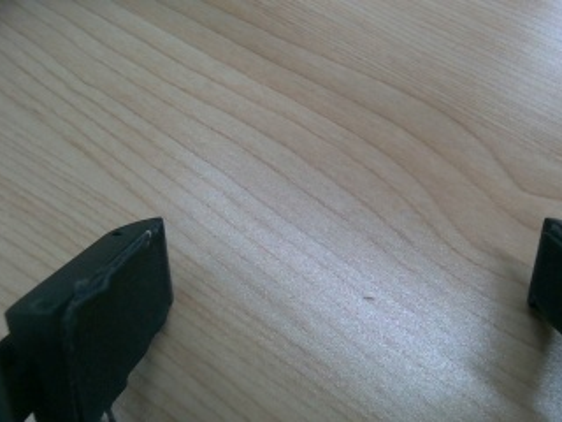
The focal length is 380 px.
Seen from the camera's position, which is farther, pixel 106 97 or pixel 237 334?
pixel 106 97

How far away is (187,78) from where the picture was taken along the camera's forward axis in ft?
0.45

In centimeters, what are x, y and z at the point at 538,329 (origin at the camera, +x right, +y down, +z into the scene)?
(6.4, 3.0, 8.9)

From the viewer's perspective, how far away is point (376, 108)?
0.12 m

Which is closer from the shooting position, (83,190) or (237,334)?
(237,334)

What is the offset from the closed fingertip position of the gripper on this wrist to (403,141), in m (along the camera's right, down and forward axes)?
(0.020, -0.028, 0.007)

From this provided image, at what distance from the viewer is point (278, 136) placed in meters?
0.12

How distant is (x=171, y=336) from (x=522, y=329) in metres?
0.09

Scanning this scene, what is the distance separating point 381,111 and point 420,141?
0.054 ft

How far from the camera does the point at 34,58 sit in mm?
147

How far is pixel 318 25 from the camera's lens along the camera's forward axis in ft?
0.47

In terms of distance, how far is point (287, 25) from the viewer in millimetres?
146

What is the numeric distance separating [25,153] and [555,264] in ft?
0.49

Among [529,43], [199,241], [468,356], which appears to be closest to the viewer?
[468,356]

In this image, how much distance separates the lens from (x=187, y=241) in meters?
0.11

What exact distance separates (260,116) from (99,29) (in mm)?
79

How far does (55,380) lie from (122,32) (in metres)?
0.13

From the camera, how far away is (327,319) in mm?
96

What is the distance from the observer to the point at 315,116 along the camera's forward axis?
12.5 cm

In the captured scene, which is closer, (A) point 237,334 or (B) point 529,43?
(A) point 237,334

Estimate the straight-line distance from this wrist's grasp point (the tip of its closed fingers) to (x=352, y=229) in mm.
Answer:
6

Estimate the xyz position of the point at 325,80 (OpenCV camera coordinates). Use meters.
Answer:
(0.016, -0.046, 0.132)

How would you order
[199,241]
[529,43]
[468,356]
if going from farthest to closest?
[529,43], [199,241], [468,356]

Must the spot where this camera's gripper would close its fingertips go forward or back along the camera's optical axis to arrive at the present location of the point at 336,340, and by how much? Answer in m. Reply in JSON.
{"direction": "back", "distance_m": 0.018}

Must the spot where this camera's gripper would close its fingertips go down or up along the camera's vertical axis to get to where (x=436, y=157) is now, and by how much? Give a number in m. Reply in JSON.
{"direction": "up", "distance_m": 0.023}

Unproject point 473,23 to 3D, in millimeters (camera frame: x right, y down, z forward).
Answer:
(74, -72, 139)

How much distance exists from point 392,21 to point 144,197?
0.11m
